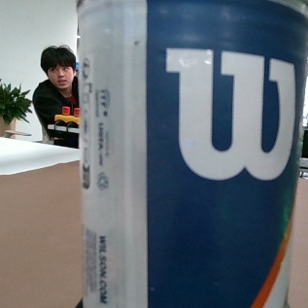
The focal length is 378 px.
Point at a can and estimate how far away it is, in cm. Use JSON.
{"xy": [195, 186], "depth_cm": 7.9}
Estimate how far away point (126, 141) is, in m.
0.08
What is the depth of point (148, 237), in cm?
8.2
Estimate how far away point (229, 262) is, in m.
0.08
